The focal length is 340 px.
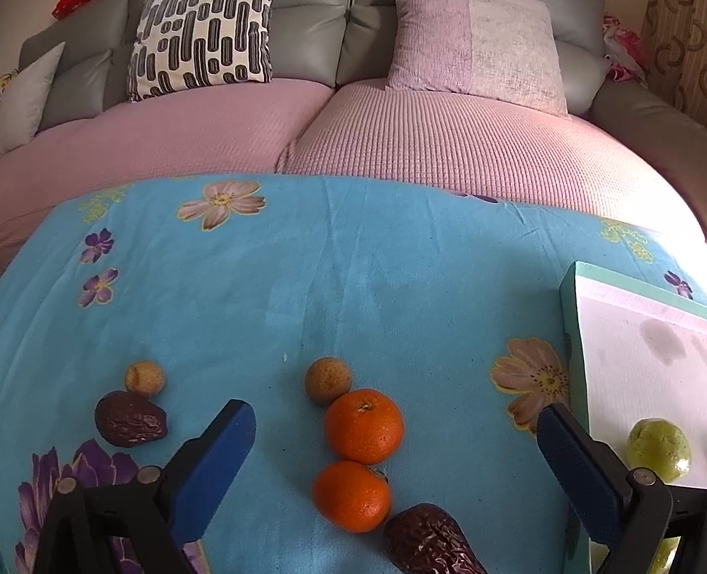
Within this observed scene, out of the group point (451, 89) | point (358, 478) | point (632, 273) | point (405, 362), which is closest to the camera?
point (358, 478)

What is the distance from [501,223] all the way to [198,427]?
11.60 inches

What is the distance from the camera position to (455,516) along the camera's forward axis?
0.134 m

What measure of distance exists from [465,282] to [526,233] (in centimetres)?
10.1

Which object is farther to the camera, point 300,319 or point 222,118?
point 222,118

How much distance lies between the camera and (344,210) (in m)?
0.295

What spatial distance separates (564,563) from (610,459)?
116 millimetres

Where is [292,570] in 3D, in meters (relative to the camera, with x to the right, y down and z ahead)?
(-0.033, 0.130, 0.115)

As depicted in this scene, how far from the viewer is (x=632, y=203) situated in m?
0.367

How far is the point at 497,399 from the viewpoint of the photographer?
180 mm

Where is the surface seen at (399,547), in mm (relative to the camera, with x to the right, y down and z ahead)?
(16, 107, 108)

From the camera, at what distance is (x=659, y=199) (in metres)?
0.379

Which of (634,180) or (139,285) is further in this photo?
(634,180)

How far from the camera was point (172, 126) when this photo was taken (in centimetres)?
47.4

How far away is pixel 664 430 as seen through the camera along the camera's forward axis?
0.117 meters

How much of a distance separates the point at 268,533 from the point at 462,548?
90mm

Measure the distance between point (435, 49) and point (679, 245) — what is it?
0.568m

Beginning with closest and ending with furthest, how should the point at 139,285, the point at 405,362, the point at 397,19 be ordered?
the point at 405,362 → the point at 139,285 → the point at 397,19

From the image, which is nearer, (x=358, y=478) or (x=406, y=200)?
(x=358, y=478)

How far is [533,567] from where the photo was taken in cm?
10.9

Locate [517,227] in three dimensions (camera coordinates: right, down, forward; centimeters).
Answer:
(15.3, -5.8, 29.1)

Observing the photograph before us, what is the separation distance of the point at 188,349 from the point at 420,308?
0.515 feet

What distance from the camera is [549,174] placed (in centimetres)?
38.4
